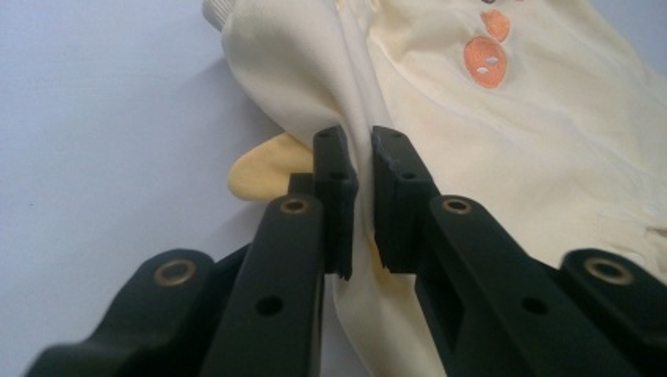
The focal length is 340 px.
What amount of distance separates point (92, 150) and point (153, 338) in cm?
12.4

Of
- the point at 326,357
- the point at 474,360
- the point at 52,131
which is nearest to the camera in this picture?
the point at 474,360

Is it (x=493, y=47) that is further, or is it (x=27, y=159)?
(x=493, y=47)

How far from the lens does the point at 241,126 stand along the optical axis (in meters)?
0.162

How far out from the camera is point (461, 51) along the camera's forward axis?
193 mm

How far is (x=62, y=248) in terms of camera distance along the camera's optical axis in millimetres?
124

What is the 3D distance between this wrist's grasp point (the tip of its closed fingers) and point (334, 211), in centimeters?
2.4

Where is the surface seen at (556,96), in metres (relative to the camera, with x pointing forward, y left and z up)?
(0.207, -0.136, 0.056)

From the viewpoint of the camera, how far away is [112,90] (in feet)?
0.509

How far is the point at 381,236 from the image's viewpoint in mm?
97

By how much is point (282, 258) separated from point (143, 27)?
17.1 cm

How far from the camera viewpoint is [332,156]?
0.317 feet

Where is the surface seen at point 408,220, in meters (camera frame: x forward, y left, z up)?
(0.088, -0.019, -0.008)

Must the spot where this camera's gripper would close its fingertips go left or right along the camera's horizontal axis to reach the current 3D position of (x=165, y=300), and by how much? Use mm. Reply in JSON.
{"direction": "left", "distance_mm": 33}

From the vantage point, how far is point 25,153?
0.443 ft

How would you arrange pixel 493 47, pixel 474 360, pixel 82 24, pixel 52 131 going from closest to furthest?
pixel 474 360
pixel 52 131
pixel 82 24
pixel 493 47

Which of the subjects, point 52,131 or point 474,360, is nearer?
point 474,360

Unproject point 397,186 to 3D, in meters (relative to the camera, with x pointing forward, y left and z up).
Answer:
(0.086, -0.016, 0.001)

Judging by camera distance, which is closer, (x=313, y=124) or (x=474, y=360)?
(x=474, y=360)

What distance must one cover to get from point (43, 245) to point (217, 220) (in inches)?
2.39

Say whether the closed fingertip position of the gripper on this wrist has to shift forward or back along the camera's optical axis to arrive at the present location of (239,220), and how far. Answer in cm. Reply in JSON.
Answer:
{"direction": "forward", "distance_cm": 3.5}

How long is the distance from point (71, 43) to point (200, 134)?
0.256ft

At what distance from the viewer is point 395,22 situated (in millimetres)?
191

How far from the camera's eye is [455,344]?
7.1cm

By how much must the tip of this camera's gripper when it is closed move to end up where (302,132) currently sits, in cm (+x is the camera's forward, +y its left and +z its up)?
(1.5, 1.6, 1.5)

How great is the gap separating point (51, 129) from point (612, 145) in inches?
11.22

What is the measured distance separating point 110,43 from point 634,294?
213mm
